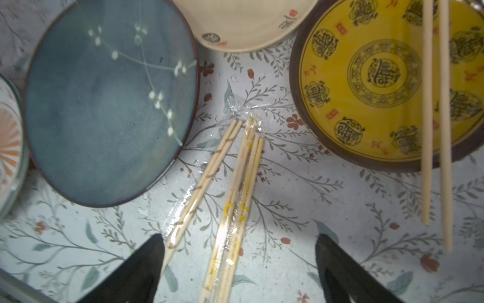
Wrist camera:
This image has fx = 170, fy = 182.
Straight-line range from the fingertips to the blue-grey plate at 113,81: 21.3cm.
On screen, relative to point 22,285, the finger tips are higher.
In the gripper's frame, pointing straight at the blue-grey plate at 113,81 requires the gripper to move up.
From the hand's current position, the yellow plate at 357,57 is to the right.
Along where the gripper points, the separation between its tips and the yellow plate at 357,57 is 10.4cm.
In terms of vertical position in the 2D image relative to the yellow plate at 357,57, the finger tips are further down.
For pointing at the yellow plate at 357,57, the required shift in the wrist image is up.
